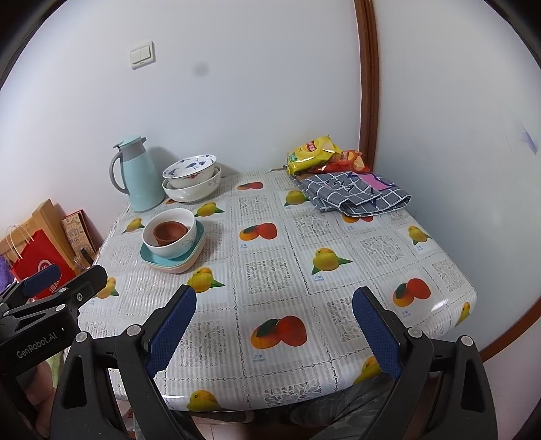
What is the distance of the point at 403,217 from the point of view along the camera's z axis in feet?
1.55

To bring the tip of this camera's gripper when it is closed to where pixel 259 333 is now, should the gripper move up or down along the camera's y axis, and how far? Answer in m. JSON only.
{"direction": "down", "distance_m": 0.117}

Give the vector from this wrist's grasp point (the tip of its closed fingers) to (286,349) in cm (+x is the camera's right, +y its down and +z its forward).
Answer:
(1.6, 13.2, 13.4)

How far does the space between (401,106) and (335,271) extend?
604 millimetres

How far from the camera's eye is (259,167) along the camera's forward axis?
2.468 feet

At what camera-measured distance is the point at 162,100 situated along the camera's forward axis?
1.706 feet

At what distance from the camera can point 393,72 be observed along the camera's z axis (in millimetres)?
474

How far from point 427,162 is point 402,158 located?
120mm

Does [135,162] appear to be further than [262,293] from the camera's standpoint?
Yes

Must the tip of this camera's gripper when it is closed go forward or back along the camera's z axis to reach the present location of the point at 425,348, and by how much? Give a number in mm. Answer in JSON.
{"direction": "back", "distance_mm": 72}

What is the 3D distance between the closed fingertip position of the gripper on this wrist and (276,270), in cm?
25.6

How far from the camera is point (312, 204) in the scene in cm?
54.3

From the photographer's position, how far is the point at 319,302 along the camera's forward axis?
322mm

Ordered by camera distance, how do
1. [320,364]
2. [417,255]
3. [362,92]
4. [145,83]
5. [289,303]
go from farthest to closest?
[362,92] > [145,83] > [417,255] > [289,303] > [320,364]

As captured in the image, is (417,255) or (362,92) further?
(362,92)

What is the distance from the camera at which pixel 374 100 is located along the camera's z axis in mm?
616

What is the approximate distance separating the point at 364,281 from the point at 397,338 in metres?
0.30

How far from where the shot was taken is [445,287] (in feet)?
0.97

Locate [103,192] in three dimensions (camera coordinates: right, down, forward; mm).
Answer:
(-699, -158, 631)

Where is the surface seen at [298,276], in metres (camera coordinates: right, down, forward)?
(0.042, 0.081, 0.365)

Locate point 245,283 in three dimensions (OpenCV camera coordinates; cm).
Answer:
(-5.1, 9.3, 36.1)

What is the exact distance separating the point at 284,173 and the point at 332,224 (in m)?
0.32

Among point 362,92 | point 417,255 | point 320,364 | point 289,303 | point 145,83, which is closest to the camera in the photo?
point 320,364

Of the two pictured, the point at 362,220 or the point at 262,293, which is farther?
the point at 362,220

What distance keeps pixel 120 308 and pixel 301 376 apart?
355 mm

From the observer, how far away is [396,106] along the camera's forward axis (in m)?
0.53

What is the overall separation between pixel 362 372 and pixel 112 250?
0.62 m
